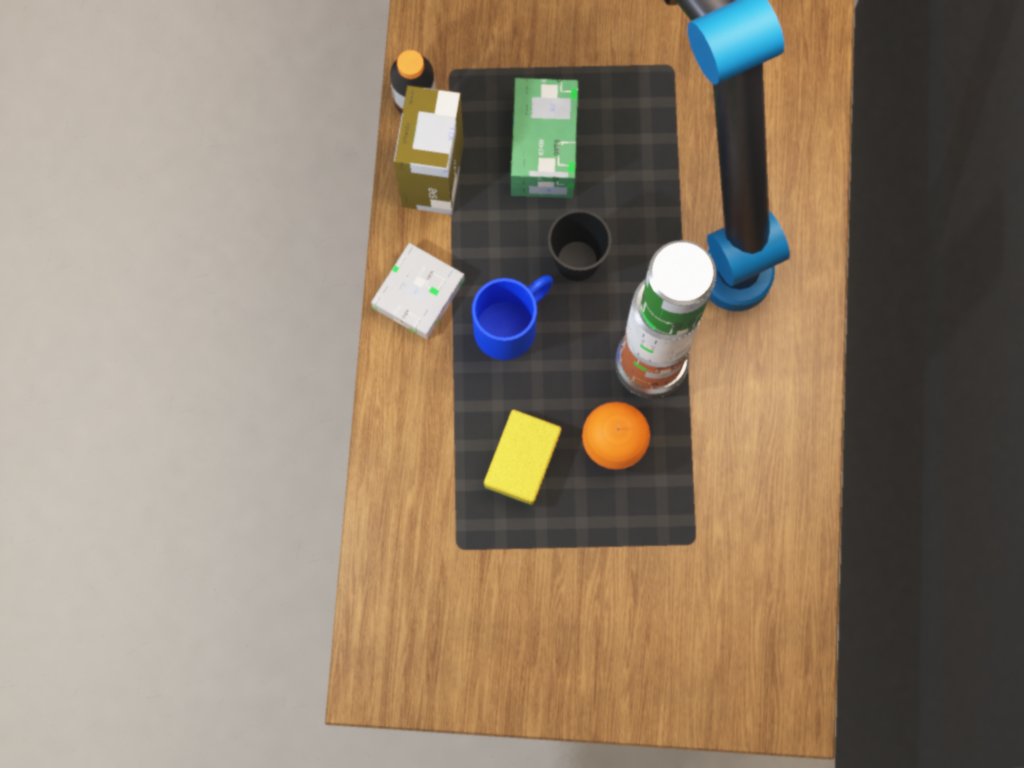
Relative to the camera, the can at (677, 287) sits at a depth of 176 cm.
In this image, the depth of the box at (418, 291) is roughly 213 cm.
The can at (677, 287) and the box at (418, 291) are 45 cm apart.
Along the camera's viewing axis, the sponge at (522, 457) is 208 cm out.
Measured point to point, point (535, 109) and the sponge at (522, 457) are 41 cm apart.
